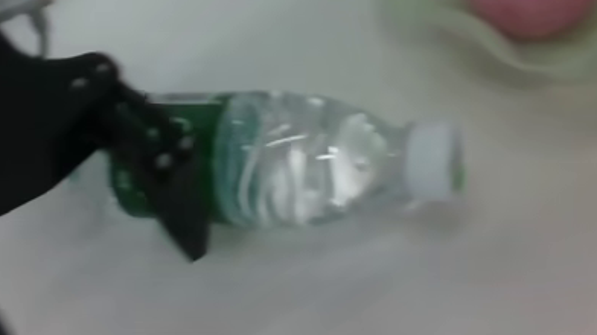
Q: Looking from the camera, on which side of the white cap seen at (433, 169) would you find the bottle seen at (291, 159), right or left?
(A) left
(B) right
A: A
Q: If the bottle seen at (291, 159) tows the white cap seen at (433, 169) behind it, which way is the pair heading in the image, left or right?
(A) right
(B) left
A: B
